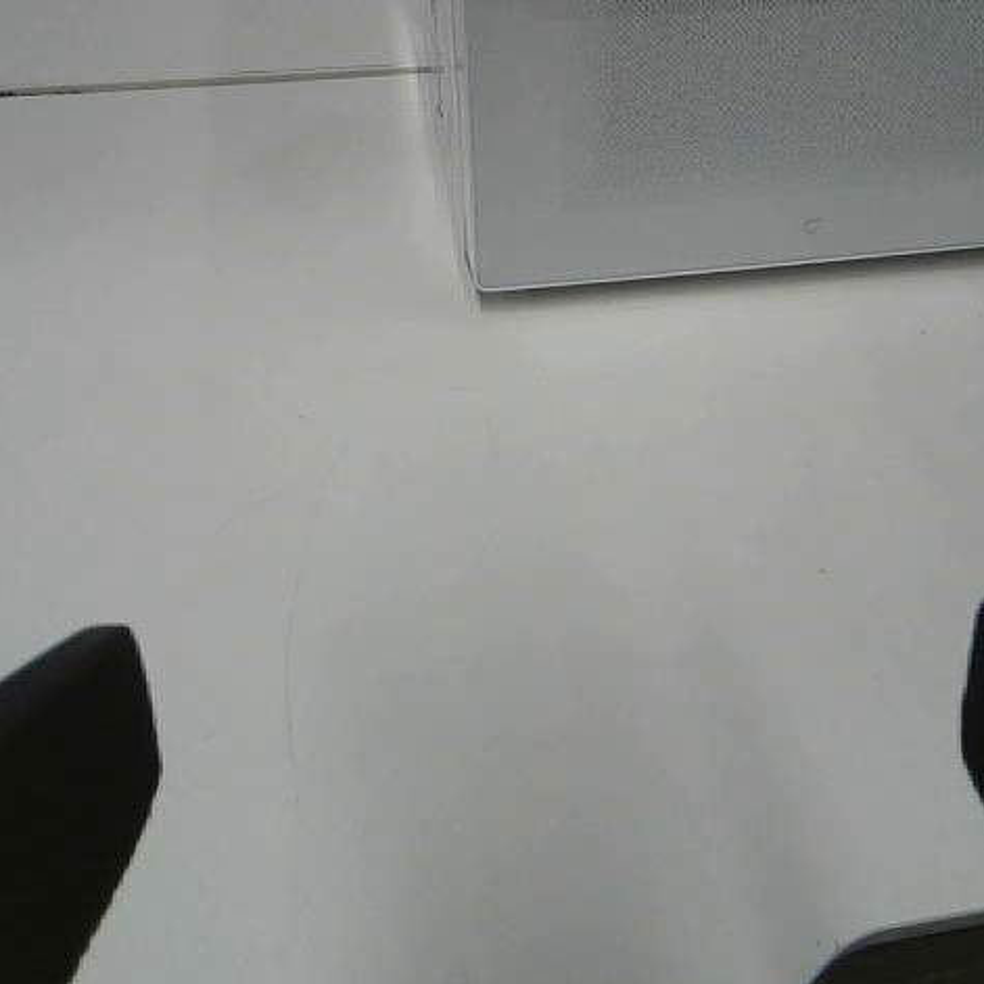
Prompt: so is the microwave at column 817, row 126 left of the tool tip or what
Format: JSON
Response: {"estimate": false}

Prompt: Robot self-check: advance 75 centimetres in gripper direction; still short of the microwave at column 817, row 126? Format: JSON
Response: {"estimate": false}

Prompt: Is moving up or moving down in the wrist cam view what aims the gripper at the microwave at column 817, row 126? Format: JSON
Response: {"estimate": "up"}

